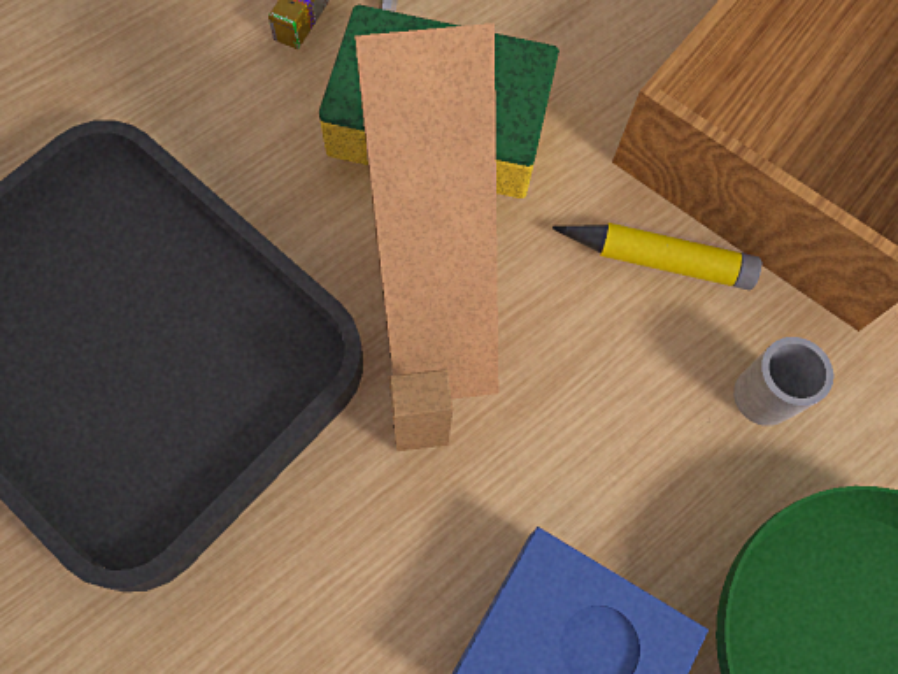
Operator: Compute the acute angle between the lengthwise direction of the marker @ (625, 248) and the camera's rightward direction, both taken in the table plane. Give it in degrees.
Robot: 14 deg
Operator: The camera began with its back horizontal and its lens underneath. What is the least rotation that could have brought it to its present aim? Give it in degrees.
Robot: 20 deg
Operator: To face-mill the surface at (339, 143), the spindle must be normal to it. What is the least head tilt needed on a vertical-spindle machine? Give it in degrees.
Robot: 90 deg
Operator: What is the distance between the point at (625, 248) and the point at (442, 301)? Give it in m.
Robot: 0.109 m
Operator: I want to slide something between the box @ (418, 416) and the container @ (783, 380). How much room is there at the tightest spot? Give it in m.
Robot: 0.142 m
